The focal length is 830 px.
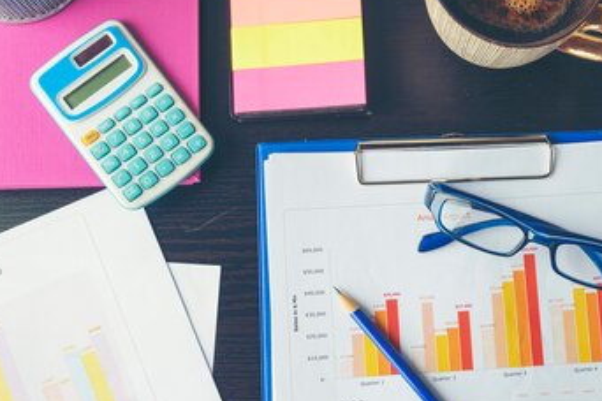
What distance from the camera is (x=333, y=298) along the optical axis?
0.59 meters

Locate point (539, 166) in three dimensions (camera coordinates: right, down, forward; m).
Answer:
(0.18, -0.03, 0.60)

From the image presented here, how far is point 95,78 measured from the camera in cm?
61

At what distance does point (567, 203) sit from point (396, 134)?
14cm

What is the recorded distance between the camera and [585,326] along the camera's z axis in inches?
23.0

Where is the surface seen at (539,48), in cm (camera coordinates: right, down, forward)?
(15, -10, 52)

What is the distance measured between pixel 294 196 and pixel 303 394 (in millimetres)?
141

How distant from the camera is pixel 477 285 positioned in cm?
59

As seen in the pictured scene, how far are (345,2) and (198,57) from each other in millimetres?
116

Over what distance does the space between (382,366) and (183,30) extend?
0.94 ft

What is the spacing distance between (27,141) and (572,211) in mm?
400

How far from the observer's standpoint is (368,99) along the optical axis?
0.61 m

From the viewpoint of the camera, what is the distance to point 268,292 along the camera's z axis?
0.59 metres

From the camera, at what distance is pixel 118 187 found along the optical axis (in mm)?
591

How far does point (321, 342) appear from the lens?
59 centimetres

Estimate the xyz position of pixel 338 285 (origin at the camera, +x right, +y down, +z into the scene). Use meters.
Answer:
(0.03, 0.06, 0.59)

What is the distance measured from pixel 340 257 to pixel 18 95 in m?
0.26

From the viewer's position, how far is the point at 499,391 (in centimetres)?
58
